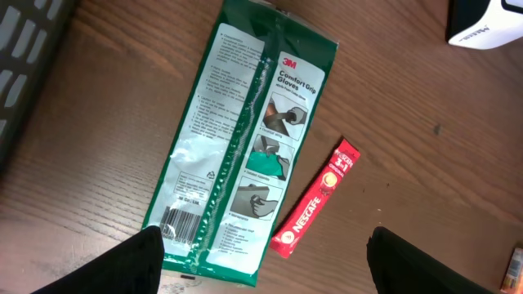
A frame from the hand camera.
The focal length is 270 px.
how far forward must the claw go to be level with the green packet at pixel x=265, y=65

About 0.221m.

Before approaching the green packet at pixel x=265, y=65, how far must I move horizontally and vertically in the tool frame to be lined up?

0.003m right, 0.026m up.

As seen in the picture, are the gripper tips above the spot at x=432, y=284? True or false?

True.

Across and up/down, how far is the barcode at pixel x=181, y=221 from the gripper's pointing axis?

0.083m left, 0.113m down.

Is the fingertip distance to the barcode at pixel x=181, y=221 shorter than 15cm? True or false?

False.

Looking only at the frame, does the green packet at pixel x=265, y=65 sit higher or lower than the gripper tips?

Higher.

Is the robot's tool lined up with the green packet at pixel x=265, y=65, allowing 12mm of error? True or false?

False.

